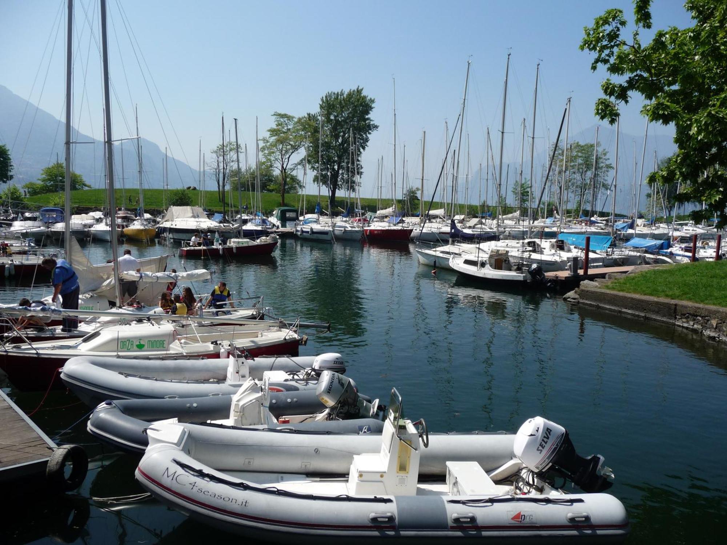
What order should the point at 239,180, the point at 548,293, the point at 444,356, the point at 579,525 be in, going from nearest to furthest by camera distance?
the point at 579,525 < the point at 444,356 < the point at 548,293 < the point at 239,180

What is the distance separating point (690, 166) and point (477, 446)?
524 cm

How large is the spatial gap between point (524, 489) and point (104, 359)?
8876mm

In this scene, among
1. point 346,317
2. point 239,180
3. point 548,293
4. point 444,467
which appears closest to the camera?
point 444,467

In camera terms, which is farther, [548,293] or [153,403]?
[548,293]

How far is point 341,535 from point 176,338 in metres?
8.22

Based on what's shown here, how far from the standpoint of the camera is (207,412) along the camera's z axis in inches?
392

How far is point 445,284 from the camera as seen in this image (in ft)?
108

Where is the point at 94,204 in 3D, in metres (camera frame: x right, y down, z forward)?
(-36.99, -9.37, 75.62)

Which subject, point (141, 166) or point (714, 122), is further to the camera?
point (141, 166)

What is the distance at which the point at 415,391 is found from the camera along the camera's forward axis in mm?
14094

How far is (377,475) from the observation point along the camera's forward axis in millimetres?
7410

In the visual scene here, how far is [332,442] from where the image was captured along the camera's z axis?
332 inches

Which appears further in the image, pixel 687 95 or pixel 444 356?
pixel 444 356

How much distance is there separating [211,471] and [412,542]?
2.75 m

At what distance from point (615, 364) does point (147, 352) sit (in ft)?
44.6

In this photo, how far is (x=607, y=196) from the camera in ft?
232

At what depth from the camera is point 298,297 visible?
26.8 metres

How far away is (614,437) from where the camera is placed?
11.6m

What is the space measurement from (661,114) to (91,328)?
44.5 ft

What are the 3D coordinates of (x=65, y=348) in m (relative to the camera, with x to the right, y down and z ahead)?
(-6.86, 1.75, 12.67)

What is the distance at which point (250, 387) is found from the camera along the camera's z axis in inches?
373

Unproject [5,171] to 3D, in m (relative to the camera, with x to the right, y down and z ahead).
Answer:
(-51.90, -14.63, 79.81)
